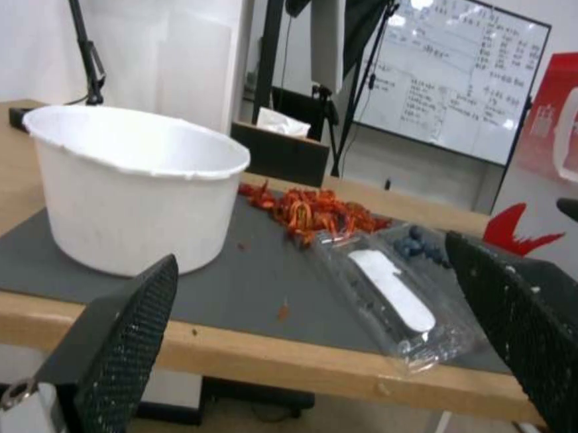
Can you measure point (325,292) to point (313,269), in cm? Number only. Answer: 4.4
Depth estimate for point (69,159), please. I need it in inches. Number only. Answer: 10.3
